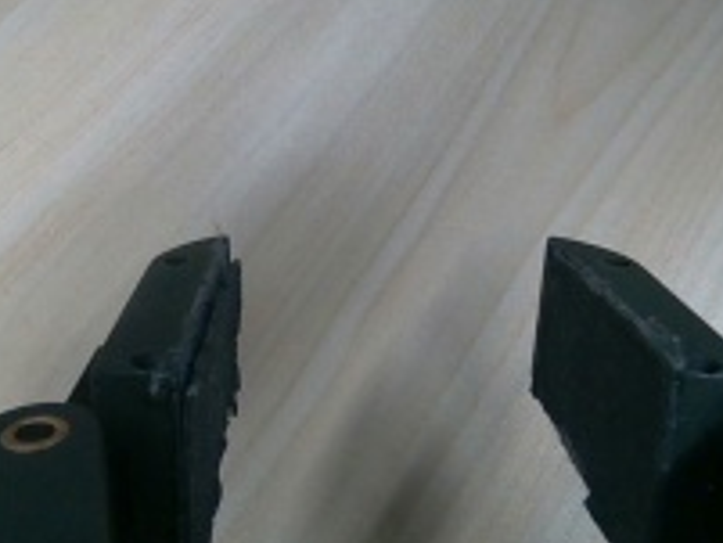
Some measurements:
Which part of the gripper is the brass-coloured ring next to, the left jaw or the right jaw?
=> The brass-coloured ring is next to the left jaw.
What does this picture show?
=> It shows two dark gripper jaws held apart over a pale, wood-grained surface with nothing else on it.
Let me know the depth of point 365,357.
=> 14.4 cm or so.
Find the distance between the pale wooden table at 494,37 and the camera.
=> About 17.2 cm from the camera.
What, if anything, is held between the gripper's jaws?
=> Nothing is held between the jaws.
Say the depth of point 8,343.
=> 14.4 cm from the camera.
